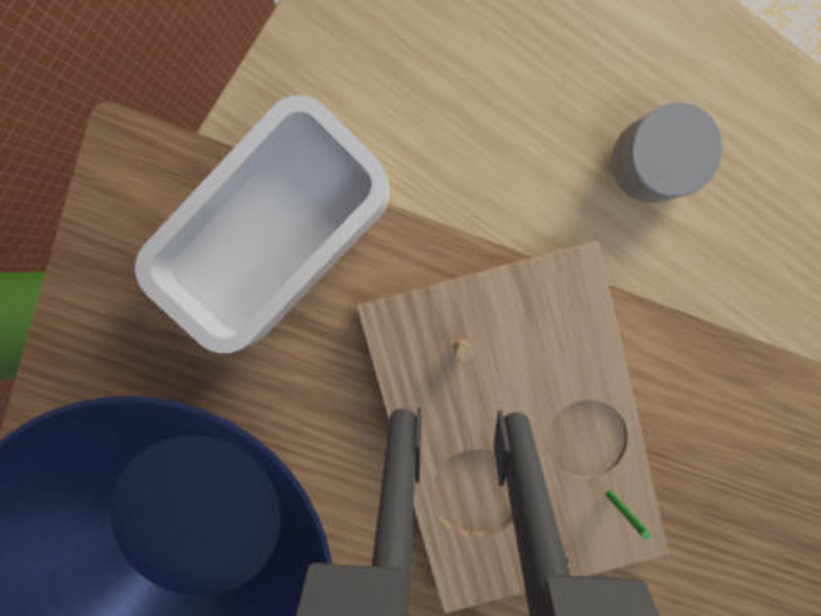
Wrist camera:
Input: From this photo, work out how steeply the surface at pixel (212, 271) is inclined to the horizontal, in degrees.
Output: around 0°
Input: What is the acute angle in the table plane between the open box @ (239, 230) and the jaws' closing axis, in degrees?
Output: around 46°
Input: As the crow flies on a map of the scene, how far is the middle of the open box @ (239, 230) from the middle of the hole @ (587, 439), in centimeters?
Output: around 20.3 cm
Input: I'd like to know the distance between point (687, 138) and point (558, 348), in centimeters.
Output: around 12.2 cm
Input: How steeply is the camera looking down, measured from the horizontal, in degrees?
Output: around 84°
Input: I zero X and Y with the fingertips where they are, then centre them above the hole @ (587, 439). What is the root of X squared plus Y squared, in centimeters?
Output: around 9.5 cm
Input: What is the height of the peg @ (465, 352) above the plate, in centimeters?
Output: around 1.5 cm
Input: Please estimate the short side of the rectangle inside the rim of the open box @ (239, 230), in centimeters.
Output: around 5.4 cm
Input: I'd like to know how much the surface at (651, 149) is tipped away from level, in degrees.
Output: around 0°
